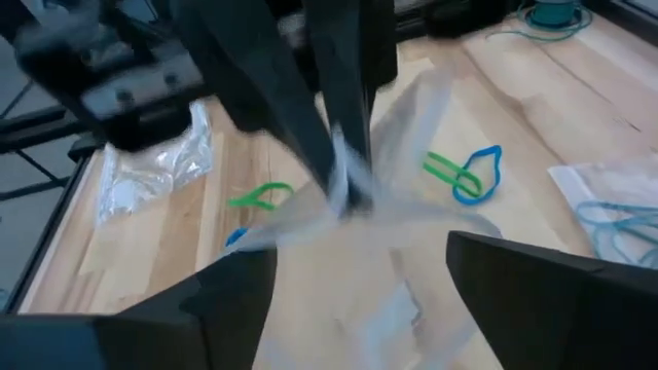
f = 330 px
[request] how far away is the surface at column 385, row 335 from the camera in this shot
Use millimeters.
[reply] roughly 240 mm
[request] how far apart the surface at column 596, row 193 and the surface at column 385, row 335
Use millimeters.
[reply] roughly 212 mm
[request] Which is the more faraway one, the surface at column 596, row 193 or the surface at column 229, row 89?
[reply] the surface at column 596, row 193
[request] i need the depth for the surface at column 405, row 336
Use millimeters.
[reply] roughly 237 mm
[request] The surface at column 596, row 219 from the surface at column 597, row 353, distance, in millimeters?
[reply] roughly 271 mm
